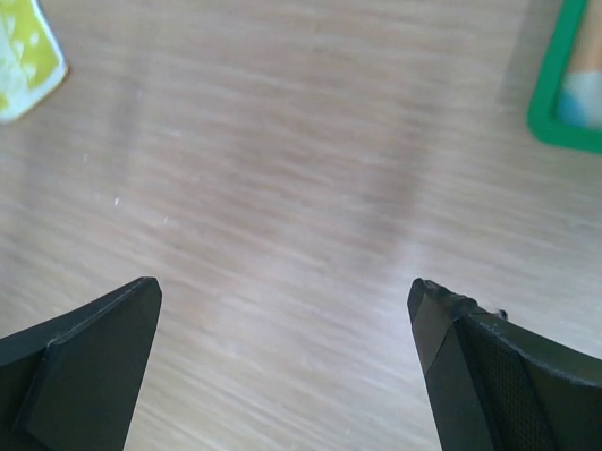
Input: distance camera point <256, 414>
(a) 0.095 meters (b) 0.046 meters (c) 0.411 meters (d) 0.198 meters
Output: c
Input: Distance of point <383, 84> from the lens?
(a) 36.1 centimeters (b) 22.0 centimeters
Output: a
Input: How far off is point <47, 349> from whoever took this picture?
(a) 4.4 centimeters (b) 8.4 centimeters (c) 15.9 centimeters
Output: b
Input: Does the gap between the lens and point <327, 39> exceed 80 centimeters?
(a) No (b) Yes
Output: a
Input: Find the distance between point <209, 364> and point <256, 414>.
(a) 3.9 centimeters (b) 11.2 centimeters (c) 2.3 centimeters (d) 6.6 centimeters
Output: d
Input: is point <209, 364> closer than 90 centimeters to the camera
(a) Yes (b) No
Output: a
